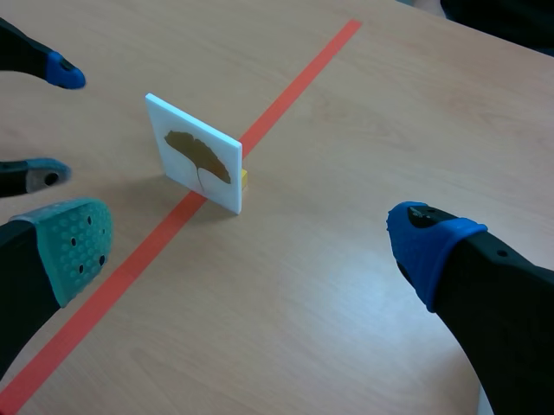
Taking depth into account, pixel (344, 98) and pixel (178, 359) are 346 mm apart.
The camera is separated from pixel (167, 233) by 323 mm.
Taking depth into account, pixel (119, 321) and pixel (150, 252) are 64 mm apart.
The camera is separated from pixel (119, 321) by 280 mm.
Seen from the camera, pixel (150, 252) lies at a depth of 312 mm.
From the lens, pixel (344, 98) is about 429 mm away.
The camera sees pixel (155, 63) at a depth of 441 mm.
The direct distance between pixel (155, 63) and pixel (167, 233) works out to 251 mm.
